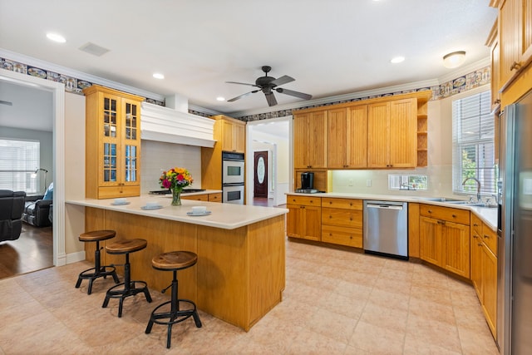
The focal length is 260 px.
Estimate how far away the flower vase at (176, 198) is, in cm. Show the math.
Edge pixels: (176, 188), (176, 206)
Real span ≈ 19.3 cm
Span in pixels = 206 − 188 = 18 px
Depth = focal length × real span / span in pixels = 260 × 19.3 / 18 = 278.8 cm
